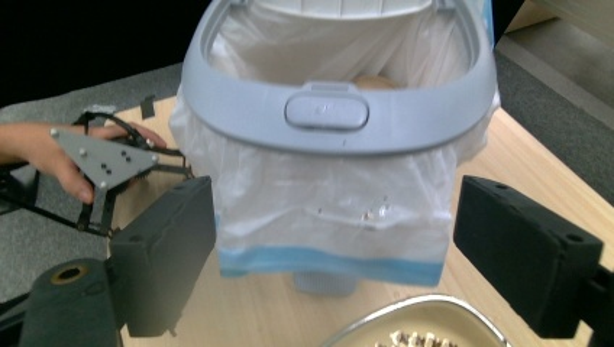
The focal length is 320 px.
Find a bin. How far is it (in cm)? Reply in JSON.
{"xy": [336, 114], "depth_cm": 15.4}
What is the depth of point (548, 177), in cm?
42.1
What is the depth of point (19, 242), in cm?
110.4
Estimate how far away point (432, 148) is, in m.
0.149
